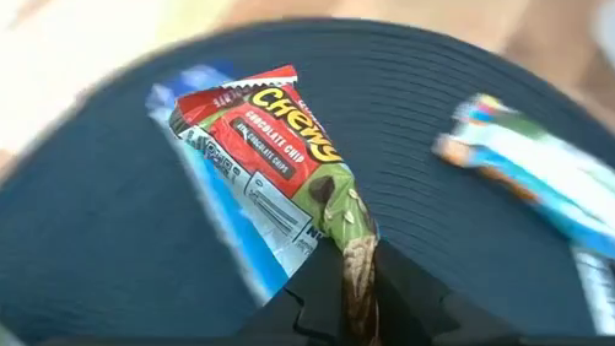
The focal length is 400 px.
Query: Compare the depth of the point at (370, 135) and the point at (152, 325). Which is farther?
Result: the point at (370, 135)
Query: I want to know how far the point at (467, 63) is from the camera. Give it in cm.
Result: 21 cm
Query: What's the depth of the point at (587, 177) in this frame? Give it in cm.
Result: 17 cm
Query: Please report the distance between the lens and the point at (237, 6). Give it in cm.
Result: 21 cm
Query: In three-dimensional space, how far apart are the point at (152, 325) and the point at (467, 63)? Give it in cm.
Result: 19 cm
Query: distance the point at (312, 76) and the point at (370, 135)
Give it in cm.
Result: 4 cm
